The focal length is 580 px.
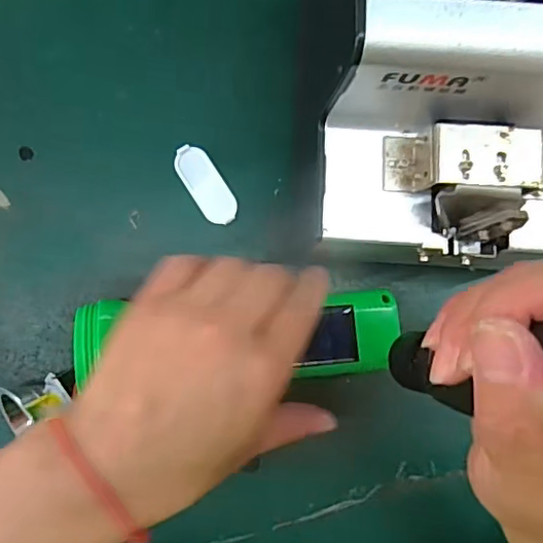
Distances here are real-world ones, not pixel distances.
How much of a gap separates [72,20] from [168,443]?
26.8 cm

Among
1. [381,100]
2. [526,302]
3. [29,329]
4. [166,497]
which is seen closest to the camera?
[526,302]

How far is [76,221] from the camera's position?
324 millimetres

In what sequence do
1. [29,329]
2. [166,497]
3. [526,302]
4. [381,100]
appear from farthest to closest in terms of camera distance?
[29,329] → [381,100] → [166,497] → [526,302]

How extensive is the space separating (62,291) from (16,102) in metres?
0.119

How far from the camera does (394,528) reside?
34.8 centimetres

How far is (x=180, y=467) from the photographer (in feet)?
0.719

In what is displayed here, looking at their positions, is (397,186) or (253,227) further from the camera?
(253,227)

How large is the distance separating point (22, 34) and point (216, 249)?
0.183 metres

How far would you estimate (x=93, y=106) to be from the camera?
0.335 m

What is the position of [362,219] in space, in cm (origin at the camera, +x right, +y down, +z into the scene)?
(4.0, -2.4, 26.2)

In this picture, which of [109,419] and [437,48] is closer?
[437,48]

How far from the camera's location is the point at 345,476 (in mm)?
332

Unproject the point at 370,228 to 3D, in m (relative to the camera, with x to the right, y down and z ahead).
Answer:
(0.044, -0.019, 0.262)

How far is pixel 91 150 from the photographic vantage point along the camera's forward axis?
1.085 ft

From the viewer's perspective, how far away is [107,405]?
22.5 cm

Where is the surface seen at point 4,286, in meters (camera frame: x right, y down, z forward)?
(-0.151, 0.009, 0.317)

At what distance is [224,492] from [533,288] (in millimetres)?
213

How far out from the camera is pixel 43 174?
32.5 cm

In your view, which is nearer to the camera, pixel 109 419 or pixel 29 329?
pixel 109 419

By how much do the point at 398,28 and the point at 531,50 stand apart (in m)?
0.047

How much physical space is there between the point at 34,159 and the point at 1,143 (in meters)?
0.022

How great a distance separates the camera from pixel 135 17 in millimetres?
345
